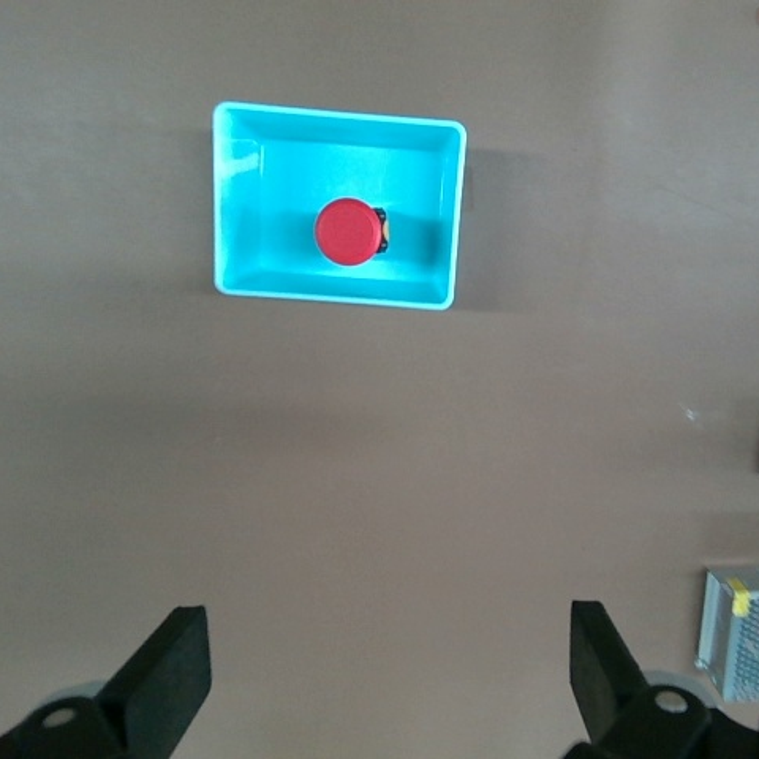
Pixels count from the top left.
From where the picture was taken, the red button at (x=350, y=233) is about 353 millimetres away.
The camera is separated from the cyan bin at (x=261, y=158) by 415 millimetres.
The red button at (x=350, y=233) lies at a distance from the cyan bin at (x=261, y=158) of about 113 millimetres.
